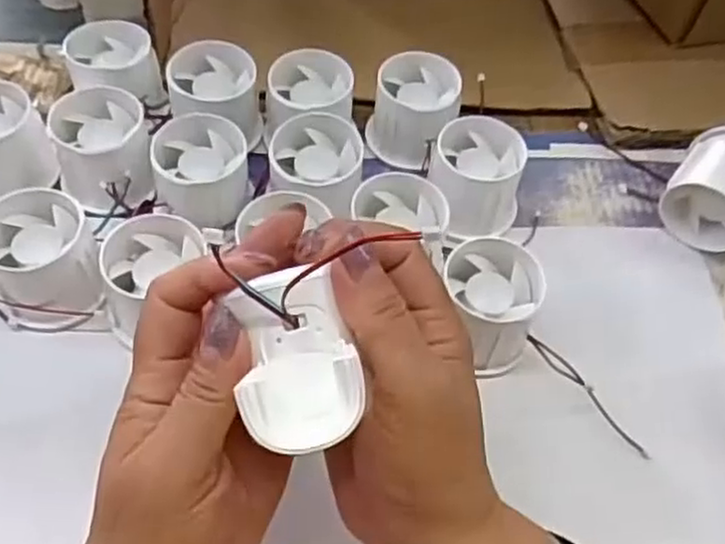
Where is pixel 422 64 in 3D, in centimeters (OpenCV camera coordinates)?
(3.7, -12.8, 45.5)

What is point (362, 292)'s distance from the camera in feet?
0.81

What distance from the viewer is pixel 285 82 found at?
0.45 m

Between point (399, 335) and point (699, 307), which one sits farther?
point (699, 307)

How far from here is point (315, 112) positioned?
1.358ft

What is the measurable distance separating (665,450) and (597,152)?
0.653ft

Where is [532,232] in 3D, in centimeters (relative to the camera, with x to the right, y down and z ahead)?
(10.1, -2.4, 44.0)

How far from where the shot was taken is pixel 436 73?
17.94 inches

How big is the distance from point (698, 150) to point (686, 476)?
191 mm

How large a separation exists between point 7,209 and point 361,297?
0.726 feet

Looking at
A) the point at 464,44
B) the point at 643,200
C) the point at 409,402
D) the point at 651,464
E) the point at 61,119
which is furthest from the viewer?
the point at 464,44

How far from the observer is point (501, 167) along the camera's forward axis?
16.60 inches

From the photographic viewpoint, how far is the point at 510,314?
1.190ft

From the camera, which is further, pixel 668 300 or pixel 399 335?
pixel 668 300

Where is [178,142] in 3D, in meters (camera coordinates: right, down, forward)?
(-0.102, -0.072, 0.409)

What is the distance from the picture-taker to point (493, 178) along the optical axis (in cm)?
40.6

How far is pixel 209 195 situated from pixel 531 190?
19.8 centimetres

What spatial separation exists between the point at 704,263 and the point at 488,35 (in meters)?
0.24

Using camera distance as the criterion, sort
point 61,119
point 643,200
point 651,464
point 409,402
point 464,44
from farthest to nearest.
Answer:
point 464,44, point 643,200, point 61,119, point 651,464, point 409,402

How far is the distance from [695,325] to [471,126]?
0.17 meters

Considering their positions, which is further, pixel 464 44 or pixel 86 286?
pixel 464 44

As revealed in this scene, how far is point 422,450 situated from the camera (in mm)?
247

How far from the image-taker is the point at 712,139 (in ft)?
1.42
